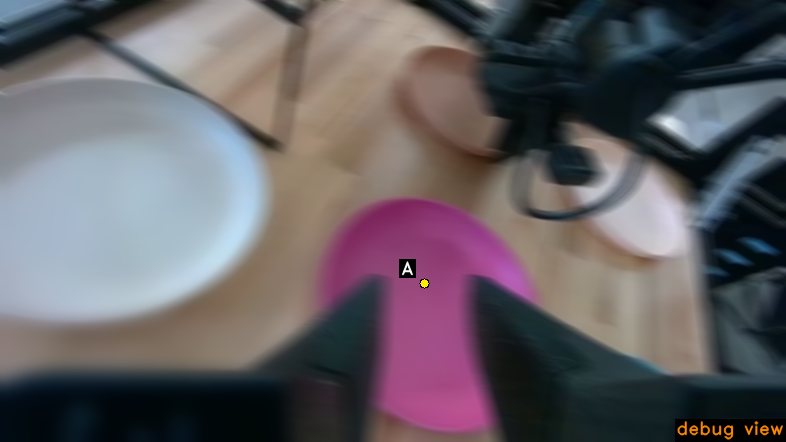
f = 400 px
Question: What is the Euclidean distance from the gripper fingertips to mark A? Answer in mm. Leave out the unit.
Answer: 249

